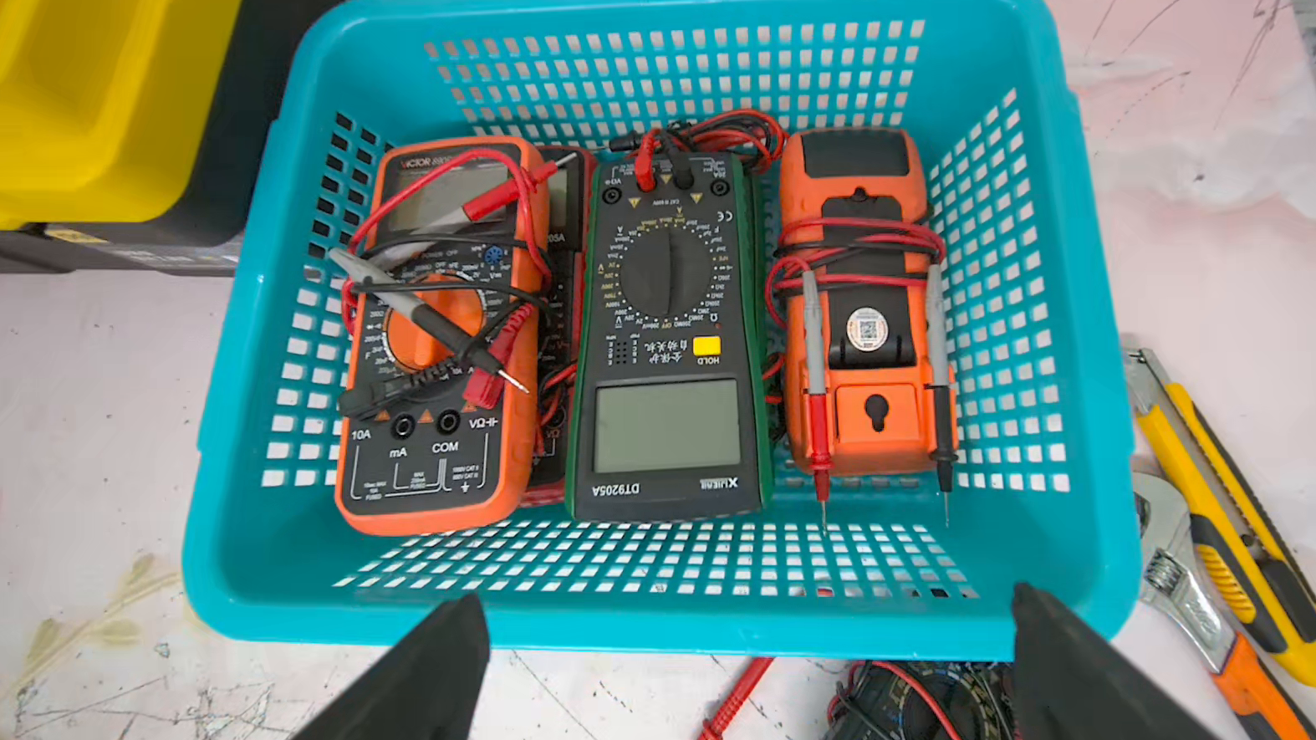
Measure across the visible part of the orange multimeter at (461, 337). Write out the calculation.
Physical size ≈ 7.9 cm
Opposite edges: (354, 330), (537, 342)
Apparent size = √((537 − 354)² + (342 − 330)²) = 183 px
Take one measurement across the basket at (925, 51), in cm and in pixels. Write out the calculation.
Physical size ≈ 35.8 cm
Opposite edges: (231, 302), (1113, 317)
Apparent size = √((1113 − 231)² + (317 − 302)²) = 882 px
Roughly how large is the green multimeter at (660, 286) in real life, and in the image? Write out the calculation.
Physical size ≈ 16.4 cm
Opposite edges: (656, 160), (670, 520)
Apparent size = √((670 − 656)² + (520 − 160)²) = 360 px
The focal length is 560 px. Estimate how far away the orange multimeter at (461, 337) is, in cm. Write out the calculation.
Distance = focal length × physical size / apparent size = 560 × 7.9 / 183 = 24.2 cm
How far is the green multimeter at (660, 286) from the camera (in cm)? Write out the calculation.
Distance = focal length × physical size / apparent size = 560 × 16.4 / 360 = 25.5 cm
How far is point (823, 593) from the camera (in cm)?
21.2
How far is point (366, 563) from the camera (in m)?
0.24
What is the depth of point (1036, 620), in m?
0.09
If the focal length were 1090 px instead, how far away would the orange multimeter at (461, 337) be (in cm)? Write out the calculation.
Distance = focal length × physical size / apparent size = 1090 × 7.9 / 183 = 47.1 cm
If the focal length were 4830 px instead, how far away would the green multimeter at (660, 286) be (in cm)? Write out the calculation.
Distance = focal length × physical size / apparent size = 4830 × 16.4 / 360 = 220.0 cm
